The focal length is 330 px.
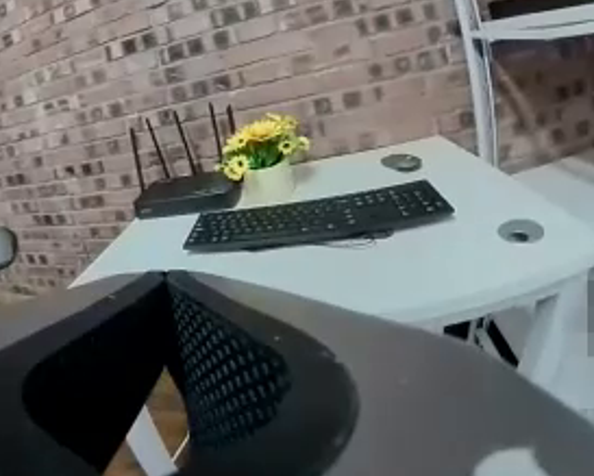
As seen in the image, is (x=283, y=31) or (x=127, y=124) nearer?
(x=283, y=31)

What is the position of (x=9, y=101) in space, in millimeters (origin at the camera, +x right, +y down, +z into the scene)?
(-1015, -432, 801)

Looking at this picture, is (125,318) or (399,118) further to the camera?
(399,118)

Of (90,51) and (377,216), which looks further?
(90,51)

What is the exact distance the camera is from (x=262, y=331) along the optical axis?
0.077 meters

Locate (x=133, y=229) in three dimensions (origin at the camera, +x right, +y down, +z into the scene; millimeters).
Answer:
(-359, -3, 697)

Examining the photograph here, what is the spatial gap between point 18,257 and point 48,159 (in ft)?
1.811

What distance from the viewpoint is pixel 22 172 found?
94.2 centimetres

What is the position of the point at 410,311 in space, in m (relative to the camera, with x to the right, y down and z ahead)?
(0.131, 0.088, 0.420)

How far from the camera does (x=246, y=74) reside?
0.816 meters

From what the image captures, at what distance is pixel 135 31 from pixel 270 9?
0.405 m

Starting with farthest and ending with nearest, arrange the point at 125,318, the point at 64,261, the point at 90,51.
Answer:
the point at 64,261, the point at 90,51, the point at 125,318

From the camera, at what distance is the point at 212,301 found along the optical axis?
9.3cm

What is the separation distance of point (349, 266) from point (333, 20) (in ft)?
2.082

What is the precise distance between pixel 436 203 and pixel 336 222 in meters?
0.163

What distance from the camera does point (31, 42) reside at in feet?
2.309

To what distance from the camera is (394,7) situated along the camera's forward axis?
29.61 inches

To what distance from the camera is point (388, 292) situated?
1.477 feet

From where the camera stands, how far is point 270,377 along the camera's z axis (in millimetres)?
70

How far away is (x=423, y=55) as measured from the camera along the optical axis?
0.816 m

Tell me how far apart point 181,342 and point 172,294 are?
1.5 centimetres

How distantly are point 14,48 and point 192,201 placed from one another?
897 mm

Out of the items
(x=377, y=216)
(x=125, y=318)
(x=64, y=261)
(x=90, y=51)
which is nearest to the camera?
(x=125, y=318)
